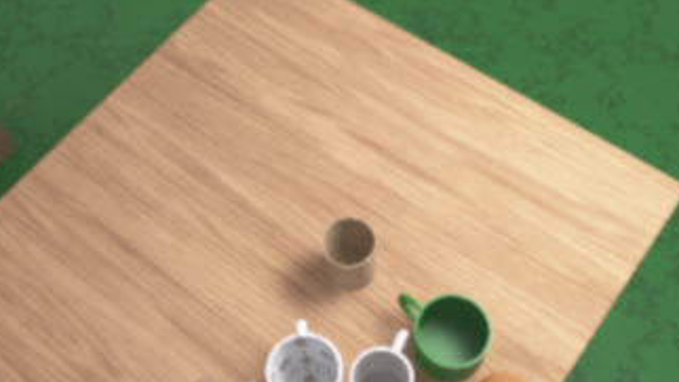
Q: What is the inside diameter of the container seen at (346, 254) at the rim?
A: 6.3 centimetres
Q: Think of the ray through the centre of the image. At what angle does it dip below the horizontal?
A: 62°
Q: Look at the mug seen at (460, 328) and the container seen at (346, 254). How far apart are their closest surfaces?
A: 4.6 centimetres
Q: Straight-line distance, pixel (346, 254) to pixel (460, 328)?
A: 17.4 centimetres
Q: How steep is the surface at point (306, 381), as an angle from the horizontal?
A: 0°
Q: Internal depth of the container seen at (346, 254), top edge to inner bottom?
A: 8.4 centimetres
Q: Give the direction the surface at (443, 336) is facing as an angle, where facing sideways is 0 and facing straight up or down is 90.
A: 90°
